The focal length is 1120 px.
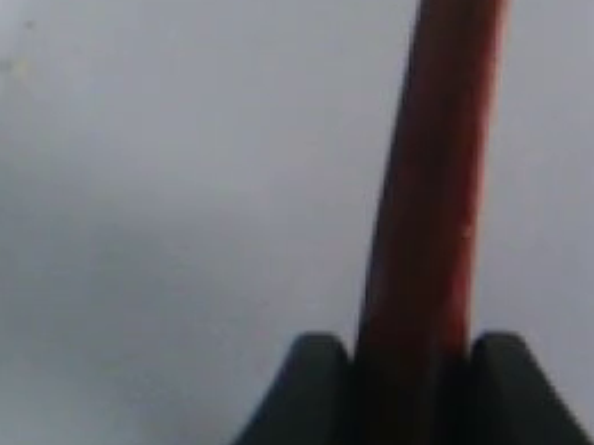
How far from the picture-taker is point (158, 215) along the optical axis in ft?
0.47

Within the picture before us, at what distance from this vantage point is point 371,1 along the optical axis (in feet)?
0.44

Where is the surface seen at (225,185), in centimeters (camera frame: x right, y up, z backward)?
(-0.9, 0.5, -14.2)

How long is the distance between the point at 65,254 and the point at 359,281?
3.7cm

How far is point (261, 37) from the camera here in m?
0.14

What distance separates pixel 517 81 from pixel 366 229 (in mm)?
26

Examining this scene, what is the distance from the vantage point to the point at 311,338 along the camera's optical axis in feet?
0.38

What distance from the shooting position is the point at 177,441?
150 millimetres

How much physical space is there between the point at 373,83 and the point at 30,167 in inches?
1.74

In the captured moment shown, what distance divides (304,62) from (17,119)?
0.04m

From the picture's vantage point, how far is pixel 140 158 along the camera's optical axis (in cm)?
14.3

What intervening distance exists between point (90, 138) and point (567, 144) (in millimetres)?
59

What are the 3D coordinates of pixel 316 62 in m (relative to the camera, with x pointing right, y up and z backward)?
(0.002, 0.019, -0.136)

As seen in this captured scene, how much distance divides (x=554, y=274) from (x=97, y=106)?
6.0cm

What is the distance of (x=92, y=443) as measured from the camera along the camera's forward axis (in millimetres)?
152

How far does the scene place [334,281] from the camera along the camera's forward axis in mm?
142

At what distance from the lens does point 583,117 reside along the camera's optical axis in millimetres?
133

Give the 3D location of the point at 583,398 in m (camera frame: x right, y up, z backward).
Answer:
(0.036, -0.022, -0.140)
